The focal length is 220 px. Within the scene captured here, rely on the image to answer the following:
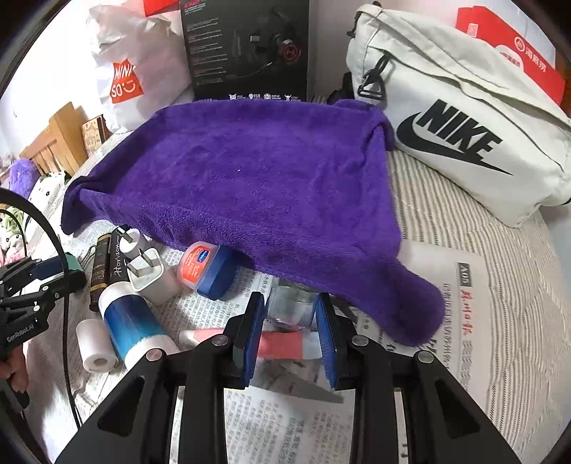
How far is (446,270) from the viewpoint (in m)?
0.138

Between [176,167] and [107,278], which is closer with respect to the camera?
[107,278]

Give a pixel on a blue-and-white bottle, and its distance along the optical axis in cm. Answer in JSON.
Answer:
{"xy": [129, 327], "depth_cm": 9.1}

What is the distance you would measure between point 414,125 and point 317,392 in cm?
26.2

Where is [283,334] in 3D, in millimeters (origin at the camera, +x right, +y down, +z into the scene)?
(-4, 48, 107)

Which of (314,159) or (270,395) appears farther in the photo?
(314,159)

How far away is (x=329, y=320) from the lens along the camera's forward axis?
0.290ft

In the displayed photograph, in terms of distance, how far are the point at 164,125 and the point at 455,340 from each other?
1.409 feet

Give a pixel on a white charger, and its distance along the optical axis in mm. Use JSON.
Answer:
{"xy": [150, 273], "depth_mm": 118}

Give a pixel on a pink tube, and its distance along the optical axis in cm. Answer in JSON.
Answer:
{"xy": [282, 344], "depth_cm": 10.2}

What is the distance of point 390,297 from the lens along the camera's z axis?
0.358 feet

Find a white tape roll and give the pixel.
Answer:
(95,344)

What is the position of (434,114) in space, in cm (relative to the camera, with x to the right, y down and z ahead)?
(15.0, -13.4, 16.3)

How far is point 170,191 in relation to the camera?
0.633ft

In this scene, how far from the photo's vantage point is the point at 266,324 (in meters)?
0.118

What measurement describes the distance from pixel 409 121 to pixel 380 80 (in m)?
0.057

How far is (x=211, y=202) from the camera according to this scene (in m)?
0.180

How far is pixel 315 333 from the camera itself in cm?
11.0

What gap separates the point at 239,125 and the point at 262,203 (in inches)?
6.15

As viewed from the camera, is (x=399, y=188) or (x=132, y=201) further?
(x=399, y=188)

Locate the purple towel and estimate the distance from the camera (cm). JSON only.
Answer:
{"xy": [250, 178], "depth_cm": 19.6}

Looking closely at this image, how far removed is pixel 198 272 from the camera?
0.126 meters

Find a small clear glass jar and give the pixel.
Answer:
(291, 305)
